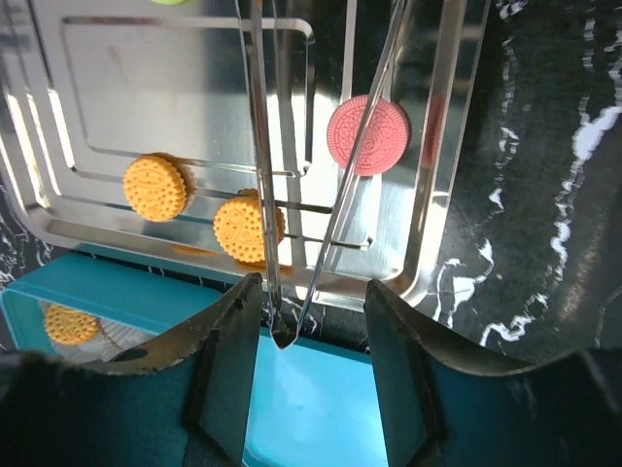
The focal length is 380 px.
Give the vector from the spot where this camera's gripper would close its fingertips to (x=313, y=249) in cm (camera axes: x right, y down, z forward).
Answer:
(0.1, -1.1, 11.5)

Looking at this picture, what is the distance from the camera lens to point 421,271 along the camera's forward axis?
24.0cm

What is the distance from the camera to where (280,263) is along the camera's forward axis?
27.6cm

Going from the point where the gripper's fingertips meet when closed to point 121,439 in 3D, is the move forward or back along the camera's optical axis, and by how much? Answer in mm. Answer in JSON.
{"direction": "back", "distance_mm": 98}

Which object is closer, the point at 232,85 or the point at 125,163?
the point at 232,85

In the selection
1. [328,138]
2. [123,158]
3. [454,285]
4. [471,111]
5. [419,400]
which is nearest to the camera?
[419,400]

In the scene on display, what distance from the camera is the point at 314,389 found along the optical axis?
318 mm

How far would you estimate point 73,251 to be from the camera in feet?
1.12

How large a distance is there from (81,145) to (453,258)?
281 millimetres

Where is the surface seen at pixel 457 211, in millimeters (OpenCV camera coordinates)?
(84, -15, 224)

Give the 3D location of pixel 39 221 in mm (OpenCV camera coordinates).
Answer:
(-238, -14, 325)

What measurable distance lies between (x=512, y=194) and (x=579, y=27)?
0.270ft

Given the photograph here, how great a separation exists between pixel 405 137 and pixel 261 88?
0.297ft

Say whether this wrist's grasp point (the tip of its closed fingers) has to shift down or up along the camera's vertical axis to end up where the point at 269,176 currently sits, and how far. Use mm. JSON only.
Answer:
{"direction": "up", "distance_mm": 59}

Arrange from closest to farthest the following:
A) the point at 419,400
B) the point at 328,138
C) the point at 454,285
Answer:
the point at 419,400 → the point at 328,138 → the point at 454,285

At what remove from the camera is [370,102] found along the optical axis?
0.20m

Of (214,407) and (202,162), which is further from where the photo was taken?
(202,162)

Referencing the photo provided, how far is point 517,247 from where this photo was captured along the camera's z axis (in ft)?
0.73

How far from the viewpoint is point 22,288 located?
0.29m

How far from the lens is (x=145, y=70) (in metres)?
0.24

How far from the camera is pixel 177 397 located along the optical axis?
62 millimetres

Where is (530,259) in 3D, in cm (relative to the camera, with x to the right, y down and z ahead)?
(12.7, 1.3, 22.3)

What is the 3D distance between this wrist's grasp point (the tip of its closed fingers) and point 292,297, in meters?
0.14

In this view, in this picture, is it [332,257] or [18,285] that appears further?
[18,285]

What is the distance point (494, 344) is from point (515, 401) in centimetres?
23.7

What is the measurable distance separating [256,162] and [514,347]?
21.0cm

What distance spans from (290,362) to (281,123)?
190 mm
